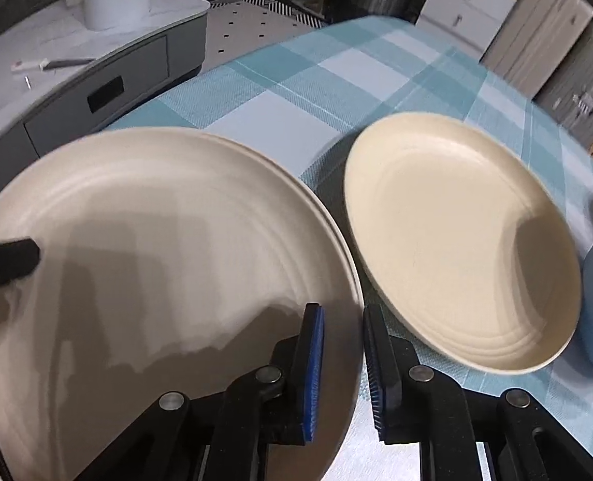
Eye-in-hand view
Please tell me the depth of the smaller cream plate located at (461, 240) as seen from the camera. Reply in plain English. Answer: The depth of the smaller cream plate located at (461, 240) is 19.3 centimetres.
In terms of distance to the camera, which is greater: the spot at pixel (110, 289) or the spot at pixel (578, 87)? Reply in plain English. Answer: When the spot at pixel (110, 289) and the spot at pixel (578, 87) are compared by camera distance, the farther is the spot at pixel (578, 87).
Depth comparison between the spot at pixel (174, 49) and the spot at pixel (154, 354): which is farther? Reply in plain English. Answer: Looking at the spot at pixel (174, 49) and the spot at pixel (154, 354), the one further back is the spot at pixel (174, 49).
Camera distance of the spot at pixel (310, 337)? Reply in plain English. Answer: From where the picture was taken, the spot at pixel (310, 337) is about 9.5 centimetres away.
